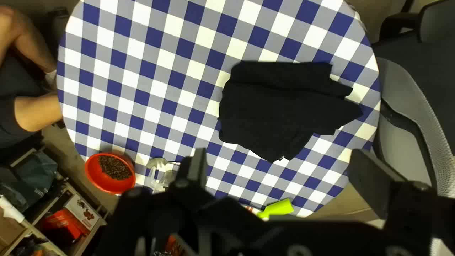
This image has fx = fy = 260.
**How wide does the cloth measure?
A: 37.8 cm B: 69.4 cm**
A

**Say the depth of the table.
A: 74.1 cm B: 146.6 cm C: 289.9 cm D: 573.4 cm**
A

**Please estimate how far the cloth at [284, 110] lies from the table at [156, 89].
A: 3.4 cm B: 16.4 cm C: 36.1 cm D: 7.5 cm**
C

